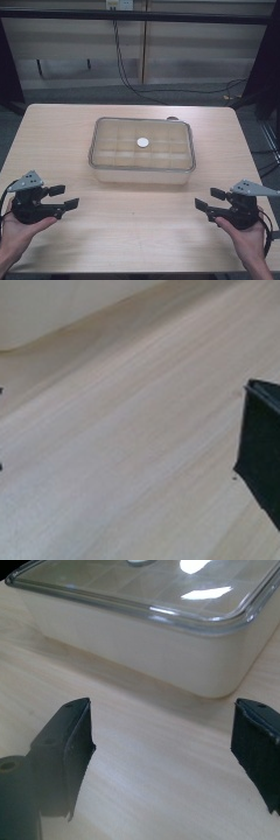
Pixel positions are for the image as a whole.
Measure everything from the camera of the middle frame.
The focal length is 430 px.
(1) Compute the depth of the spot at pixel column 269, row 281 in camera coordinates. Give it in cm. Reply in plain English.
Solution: The distance between the lens and the spot at pixel column 269, row 281 is 37.2 centimeters.
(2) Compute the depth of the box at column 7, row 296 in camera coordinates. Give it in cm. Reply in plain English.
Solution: The distance between the lens and the box at column 7, row 296 is 19.0 centimeters.
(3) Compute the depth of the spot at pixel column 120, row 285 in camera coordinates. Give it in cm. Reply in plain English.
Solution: The distance between the lens and the spot at pixel column 120, row 285 is 26.1 centimeters.
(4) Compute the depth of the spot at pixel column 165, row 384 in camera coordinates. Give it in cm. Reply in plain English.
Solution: The distance between the lens and the spot at pixel column 165, row 384 is 25.5 centimeters.
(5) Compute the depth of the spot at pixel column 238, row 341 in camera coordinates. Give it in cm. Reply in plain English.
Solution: The distance between the lens and the spot at pixel column 238, row 341 is 30.4 centimeters.
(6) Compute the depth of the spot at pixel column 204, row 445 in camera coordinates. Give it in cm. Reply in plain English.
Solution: The distance between the lens and the spot at pixel column 204, row 445 is 23.8 centimeters.
